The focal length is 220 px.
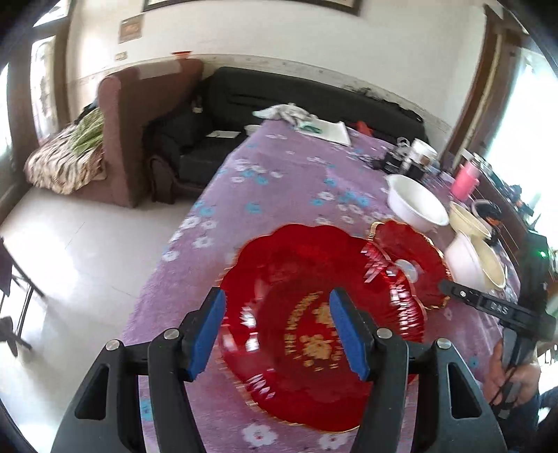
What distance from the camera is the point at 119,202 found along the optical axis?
1183mm

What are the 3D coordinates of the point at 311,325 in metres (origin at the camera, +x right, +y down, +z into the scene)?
(0.034, 0.092, 0.201)

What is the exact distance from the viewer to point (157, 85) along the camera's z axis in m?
0.91

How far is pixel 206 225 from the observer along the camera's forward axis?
26.0 centimetres

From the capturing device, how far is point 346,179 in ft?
1.31

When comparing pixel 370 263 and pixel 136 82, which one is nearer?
pixel 370 263

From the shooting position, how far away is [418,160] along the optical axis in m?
0.51

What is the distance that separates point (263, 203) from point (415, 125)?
173.7 centimetres

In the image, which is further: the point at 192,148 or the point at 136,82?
the point at 192,148

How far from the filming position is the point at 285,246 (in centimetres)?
22.1

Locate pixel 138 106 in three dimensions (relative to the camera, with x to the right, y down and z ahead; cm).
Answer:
(-78.2, -72.4, 85.4)

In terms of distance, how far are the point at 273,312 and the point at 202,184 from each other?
1.17 meters

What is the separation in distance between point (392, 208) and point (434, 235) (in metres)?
0.12

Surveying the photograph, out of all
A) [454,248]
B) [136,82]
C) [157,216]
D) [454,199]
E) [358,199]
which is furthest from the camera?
[157,216]

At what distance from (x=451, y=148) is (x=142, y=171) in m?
2.44

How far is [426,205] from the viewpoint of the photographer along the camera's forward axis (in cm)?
39.3

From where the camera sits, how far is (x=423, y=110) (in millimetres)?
1366

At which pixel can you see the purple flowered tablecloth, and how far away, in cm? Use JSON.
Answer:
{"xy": [279, 174], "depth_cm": 38.0}
